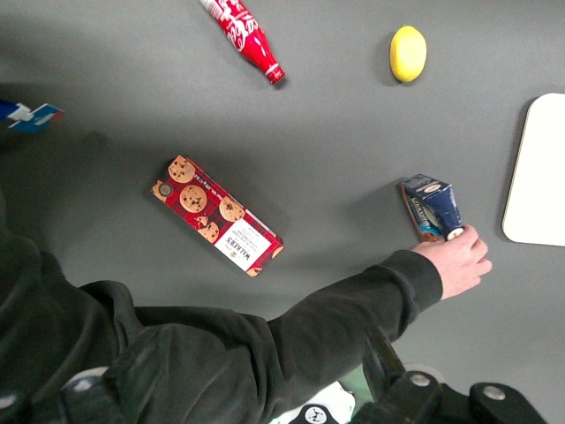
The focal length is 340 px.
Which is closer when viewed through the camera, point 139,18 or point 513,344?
point 139,18

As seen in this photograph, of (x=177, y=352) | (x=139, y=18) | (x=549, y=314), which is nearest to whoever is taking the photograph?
(x=177, y=352)

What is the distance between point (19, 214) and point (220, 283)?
361 millimetres

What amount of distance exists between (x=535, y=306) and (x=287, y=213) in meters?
0.513

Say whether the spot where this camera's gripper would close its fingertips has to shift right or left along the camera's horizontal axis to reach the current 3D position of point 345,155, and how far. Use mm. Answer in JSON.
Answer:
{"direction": "right", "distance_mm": 113}

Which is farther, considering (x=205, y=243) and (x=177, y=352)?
(x=205, y=243)

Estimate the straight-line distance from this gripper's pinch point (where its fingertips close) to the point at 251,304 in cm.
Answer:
48.3

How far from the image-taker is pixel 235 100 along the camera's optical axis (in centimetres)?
53.4

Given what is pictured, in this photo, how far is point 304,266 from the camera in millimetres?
620

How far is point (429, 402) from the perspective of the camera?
0.093m

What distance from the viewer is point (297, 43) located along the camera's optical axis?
0.519m

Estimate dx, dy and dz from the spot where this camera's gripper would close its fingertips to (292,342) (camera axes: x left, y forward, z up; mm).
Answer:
(-20, 171, -70)

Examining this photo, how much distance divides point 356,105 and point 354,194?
0.147 m

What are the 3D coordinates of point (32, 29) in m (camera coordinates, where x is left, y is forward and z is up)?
(0.373, 0.504, 0.276)

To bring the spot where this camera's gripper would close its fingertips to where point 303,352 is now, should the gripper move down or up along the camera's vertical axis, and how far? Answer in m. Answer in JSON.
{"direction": "down", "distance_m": 0.078}

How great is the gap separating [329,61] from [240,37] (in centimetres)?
13.8

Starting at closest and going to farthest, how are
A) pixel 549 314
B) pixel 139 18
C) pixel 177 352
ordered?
pixel 177 352 < pixel 139 18 < pixel 549 314

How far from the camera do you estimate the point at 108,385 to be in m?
0.109

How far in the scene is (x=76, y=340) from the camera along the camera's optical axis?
0.233 metres

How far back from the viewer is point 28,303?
22.3cm

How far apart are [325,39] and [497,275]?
0.518 meters

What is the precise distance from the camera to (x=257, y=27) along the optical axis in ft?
1.612

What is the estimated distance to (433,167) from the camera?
577 millimetres

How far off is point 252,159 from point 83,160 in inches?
10.93

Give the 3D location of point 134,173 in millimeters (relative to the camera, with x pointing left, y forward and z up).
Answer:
(250, 567, 72)

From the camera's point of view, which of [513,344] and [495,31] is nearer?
[495,31]

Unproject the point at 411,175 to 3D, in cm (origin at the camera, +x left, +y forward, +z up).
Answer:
(-21.7, 58.3, 7.0)
